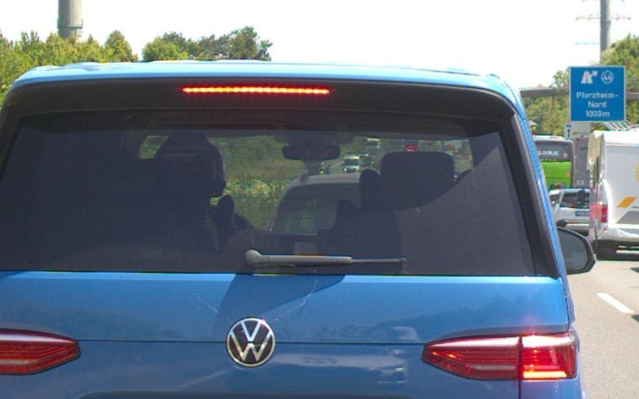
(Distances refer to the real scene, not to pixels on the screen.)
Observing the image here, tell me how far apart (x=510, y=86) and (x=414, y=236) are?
695mm

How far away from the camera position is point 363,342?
662cm

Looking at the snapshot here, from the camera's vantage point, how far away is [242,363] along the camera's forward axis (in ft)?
21.9

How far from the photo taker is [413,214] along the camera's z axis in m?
6.79

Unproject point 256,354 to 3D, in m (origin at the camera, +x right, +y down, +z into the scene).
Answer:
(-0.16, 0.39, 6.41)

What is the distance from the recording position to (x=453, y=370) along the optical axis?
665 cm

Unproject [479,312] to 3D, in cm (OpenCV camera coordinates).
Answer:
(43, 30, 663)

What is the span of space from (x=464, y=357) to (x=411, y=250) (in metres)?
0.32

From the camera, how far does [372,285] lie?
6.67 metres

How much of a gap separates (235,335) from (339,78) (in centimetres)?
95

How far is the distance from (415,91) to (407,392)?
80cm

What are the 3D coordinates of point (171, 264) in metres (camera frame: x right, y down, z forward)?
(-0.39, 0.17, 6.65)

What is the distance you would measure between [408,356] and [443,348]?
10 cm

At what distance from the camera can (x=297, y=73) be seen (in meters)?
7.13

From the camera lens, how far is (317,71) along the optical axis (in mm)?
7402

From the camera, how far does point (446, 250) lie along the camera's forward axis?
22.0 feet

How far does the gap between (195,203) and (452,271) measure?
0.88 m

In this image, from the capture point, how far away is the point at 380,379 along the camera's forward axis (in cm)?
665
